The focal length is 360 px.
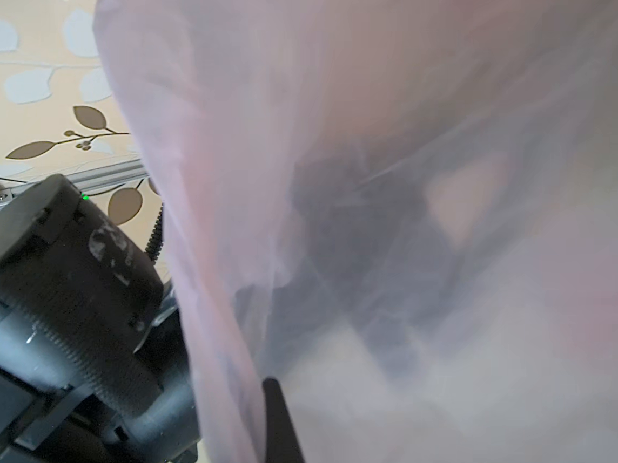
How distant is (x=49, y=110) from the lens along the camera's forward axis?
538 millimetres

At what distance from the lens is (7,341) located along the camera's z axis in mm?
104

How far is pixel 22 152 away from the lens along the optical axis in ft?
1.93

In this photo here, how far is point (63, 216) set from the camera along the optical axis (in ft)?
0.37

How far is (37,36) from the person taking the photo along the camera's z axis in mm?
417

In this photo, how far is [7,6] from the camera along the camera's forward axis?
368mm

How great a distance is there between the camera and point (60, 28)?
0.42 metres

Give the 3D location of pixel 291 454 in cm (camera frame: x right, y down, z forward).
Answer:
(-0.4, 3.7, 7.0)

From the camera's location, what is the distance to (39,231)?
102 millimetres

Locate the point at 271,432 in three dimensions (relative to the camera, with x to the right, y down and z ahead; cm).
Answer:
(-0.7, 3.4, 7.1)

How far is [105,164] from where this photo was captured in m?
0.74
